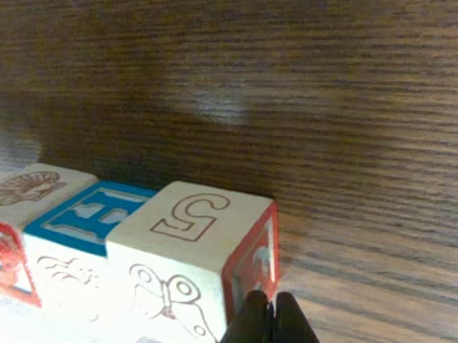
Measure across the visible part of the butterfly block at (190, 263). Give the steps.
Actual span ≈ 4.4 cm
Edge pixels: (130, 318), (264, 197)
Span in pixels = √((264 - 130)² + (318 - 197)²) = 181 px
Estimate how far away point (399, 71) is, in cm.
8.1
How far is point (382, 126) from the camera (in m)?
0.087
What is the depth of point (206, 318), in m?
0.088
